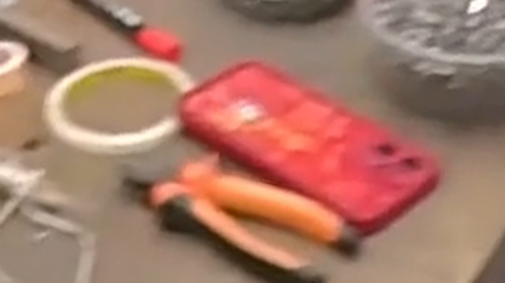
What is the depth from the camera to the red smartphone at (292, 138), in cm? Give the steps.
Edge pixels: (200, 84), (416, 203)
Real size across the view ≈ 15.4 cm
Size in pixels = √((416 − 200)² + (203 − 84)²) = 247 px
Focal length ≈ 1190 px
Depth = focal length × real size / size in pixels = 1190 × 15.4 / 247 = 74.2 cm
